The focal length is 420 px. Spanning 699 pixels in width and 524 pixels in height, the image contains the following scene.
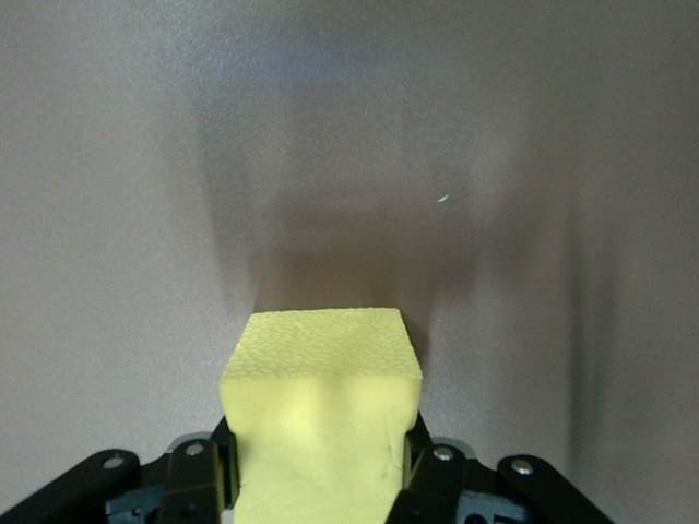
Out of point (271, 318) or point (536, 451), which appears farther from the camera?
point (536, 451)

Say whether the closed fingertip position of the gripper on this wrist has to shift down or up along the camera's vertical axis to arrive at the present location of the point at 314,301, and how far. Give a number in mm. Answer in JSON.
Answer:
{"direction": "up", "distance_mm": 48}

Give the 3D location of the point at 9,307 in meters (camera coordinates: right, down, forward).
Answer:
(-0.138, 0.016, 0.168)

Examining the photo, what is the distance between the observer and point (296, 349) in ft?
0.444

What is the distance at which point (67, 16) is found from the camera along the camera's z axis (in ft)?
0.469

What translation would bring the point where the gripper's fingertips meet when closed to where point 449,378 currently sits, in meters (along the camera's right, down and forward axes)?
(0.052, -0.014, 0.020)

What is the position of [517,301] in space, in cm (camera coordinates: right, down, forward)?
(6.8, 1.5, 17.6)

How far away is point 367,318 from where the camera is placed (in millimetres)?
161

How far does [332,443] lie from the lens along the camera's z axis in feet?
0.404

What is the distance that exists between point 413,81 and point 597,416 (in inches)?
6.61

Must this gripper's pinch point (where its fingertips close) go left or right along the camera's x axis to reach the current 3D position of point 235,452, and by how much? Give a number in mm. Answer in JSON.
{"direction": "left", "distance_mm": 25}

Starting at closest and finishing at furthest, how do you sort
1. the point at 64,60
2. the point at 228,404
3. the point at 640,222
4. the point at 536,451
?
the point at 228,404 → the point at 64,60 → the point at 640,222 → the point at 536,451

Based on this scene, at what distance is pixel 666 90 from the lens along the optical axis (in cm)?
15.6

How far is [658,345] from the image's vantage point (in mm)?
184

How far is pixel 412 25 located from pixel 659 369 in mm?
179

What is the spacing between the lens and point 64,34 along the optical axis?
14.4cm

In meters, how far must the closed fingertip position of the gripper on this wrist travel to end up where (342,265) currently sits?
0.063

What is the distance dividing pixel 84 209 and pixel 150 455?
111 millimetres

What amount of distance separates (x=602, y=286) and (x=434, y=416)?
91mm

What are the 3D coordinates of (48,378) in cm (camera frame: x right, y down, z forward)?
(-12.8, 4.7, 17.7)

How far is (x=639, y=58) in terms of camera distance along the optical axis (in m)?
0.153

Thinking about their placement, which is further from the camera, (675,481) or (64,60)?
(675,481)

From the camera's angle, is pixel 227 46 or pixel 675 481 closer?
pixel 227 46

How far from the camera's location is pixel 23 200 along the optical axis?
0.517ft

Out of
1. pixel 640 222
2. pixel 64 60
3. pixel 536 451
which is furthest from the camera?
pixel 536 451

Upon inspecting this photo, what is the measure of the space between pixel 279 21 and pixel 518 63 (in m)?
0.087

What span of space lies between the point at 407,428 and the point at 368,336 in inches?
1.30
